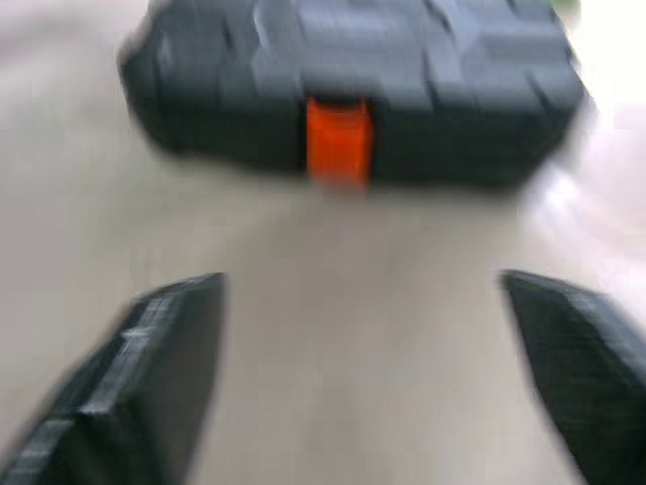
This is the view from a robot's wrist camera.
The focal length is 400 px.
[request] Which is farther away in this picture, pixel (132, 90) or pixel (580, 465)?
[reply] Pixel (132, 90).
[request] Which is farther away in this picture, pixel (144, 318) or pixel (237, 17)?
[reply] Pixel (237, 17).
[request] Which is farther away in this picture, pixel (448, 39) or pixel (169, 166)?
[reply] Pixel (169, 166).
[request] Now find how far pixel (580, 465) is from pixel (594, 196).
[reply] 196 mm.
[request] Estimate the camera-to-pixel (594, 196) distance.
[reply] 219 mm.
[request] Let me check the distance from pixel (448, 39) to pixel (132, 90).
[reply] 162 mm.
